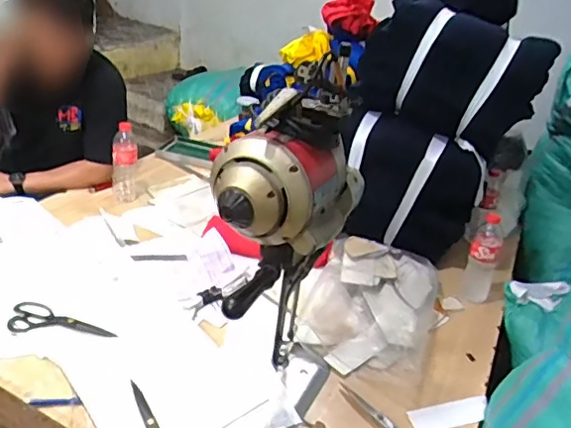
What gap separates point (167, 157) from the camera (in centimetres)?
183.2

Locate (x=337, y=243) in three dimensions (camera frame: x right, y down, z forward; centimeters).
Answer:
(12.6, 7.1, 134.9)

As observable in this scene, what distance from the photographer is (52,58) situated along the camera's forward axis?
56.47 inches

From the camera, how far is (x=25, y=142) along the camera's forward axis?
1.543 metres

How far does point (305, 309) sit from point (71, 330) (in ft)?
1.465

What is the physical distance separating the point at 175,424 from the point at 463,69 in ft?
2.987

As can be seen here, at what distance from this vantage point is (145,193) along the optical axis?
157.2 centimetres

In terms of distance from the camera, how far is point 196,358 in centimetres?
103.7

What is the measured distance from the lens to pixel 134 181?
1581mm

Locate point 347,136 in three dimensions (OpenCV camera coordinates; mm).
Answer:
(151, -189, 1354)

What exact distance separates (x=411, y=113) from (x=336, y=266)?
0.396m

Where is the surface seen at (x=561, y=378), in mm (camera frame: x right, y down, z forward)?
(421, 252, 848)

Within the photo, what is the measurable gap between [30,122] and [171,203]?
443 millimetres

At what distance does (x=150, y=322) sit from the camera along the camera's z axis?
1086 mm

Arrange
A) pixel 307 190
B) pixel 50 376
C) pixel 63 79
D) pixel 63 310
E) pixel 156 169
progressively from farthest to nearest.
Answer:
1. pixel 156 169
2. pixel 63 79
3. pixel 63 310
4. pixel 50 376
5. pixel 307 190

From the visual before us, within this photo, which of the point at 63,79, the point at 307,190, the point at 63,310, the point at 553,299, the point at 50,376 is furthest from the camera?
the point at 63,79

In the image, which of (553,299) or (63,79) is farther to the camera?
(63,79)

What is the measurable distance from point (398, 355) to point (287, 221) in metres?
0.435

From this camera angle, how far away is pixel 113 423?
88.3 centimetres

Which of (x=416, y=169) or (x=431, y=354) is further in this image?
(x=416, y=169)

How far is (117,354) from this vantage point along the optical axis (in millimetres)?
990

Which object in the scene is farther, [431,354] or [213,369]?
[431,354]

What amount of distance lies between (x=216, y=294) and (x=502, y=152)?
0.857 metres
